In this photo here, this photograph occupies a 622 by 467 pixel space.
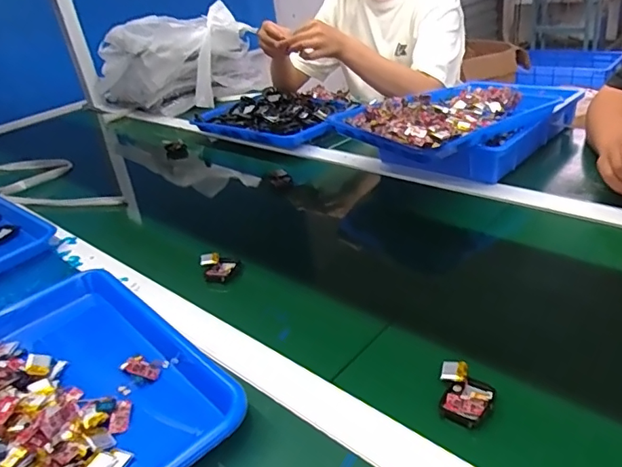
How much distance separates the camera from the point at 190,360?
51.0 cm

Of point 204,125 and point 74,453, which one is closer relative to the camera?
point 74,453

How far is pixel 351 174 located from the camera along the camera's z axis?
1.169m

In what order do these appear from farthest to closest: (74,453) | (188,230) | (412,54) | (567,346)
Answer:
(188,230), (412,54), (567,346), (74,453)

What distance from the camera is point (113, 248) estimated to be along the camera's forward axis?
1.723m

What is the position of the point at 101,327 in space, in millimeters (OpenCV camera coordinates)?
(-250, 112, 638)

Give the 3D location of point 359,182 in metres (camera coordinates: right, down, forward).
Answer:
(0.116, -0.118, 1.159)

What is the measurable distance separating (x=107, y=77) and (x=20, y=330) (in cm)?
91.0

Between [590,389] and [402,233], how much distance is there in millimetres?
391

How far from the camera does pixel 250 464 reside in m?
0.406

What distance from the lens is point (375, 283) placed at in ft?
2.826

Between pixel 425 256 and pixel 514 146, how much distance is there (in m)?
0.214

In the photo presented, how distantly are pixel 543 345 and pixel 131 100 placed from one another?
44.44 inches

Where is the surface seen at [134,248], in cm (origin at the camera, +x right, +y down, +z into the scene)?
(-58.5, 4.7, 175.6)

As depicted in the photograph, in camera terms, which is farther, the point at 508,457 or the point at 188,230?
the point at 188,230

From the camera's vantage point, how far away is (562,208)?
66.3 centimetres

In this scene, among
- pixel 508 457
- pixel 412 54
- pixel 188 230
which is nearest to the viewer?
pixel 508 457

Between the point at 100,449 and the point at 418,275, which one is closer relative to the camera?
the point at 100,449

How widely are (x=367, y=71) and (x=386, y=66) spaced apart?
0.141 ft

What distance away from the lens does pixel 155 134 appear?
137.5 centimetres

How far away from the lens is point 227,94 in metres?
1.337

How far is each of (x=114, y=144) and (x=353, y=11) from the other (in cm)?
74.1

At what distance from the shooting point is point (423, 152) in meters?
0.659
